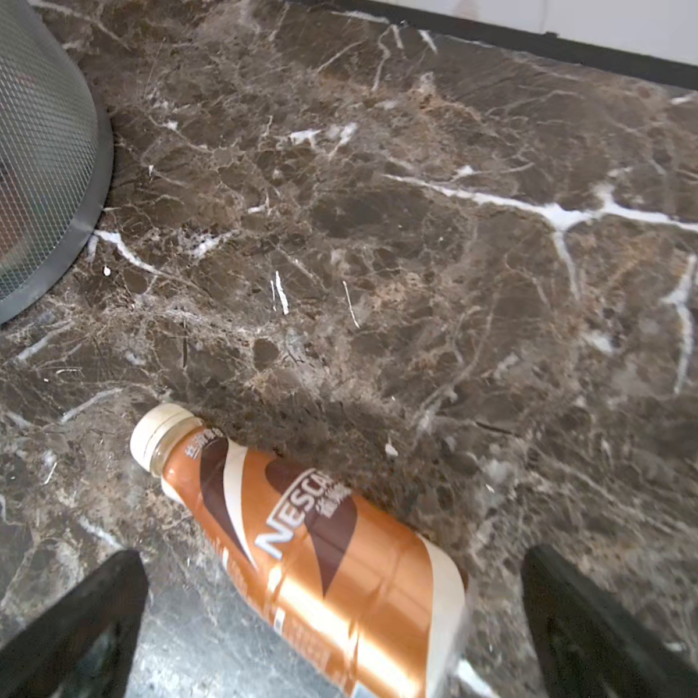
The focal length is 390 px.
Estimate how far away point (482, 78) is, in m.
0.24
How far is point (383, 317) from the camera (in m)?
0.22
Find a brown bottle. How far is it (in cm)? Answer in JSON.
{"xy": [351, 585], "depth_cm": 13.6}
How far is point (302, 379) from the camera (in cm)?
21.7
